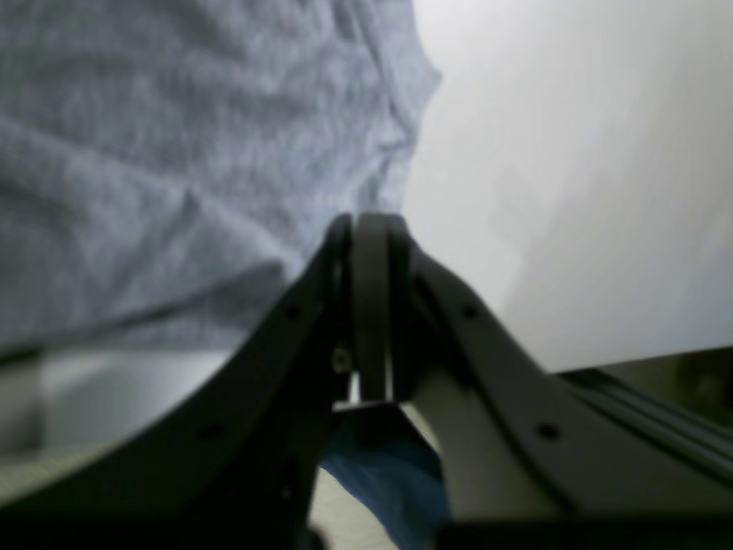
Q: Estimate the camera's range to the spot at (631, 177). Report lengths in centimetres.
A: The spot at (631, 177) has a depth from the camera of 26.6 centimeters.
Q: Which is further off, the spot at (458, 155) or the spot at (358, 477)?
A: Looking at the spot at (458, 155) and the spot at (358, 477), the one further back is the spot at (358, 477).
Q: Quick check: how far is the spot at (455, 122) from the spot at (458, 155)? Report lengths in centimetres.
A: Measured point to point, the spot at (455, 122) and the spot at (458, 155) are 1.6 centimeters apart.
